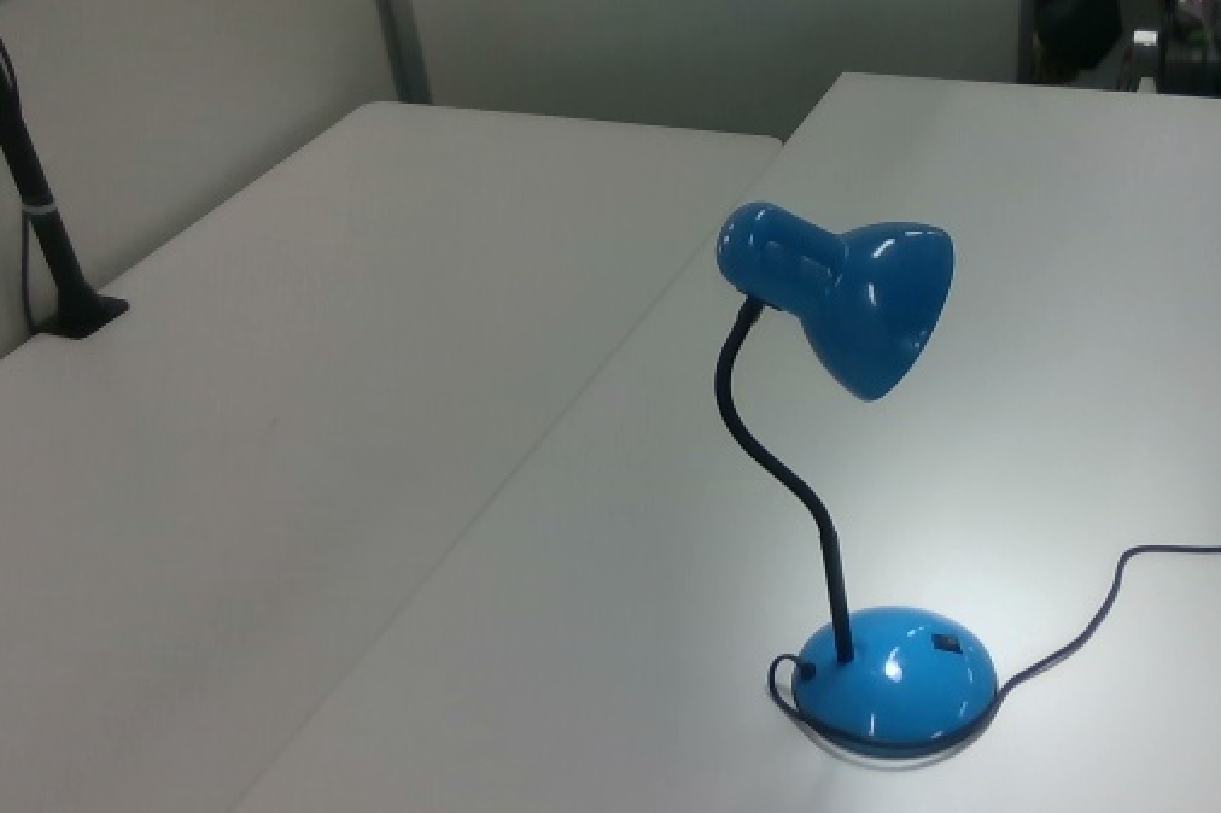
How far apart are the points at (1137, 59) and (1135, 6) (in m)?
0.06
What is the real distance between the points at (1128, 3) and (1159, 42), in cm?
6.1
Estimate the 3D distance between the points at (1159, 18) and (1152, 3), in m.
0.02
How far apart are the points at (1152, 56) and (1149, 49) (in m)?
0.005
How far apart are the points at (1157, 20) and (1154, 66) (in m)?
0.05
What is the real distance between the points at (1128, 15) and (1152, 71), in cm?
5.8
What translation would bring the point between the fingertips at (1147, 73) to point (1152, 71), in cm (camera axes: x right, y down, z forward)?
-0.1, 0.2, -1.5
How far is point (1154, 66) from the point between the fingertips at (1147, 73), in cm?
1.7
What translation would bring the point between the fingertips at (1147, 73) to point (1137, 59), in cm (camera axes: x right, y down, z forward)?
-1.1, -0.5, -1.7
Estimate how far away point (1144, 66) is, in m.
1.03
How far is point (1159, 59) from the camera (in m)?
1.03
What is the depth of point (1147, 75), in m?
1.04
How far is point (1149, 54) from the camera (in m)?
1.02
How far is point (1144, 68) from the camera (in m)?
1.03
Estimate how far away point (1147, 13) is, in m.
0.98
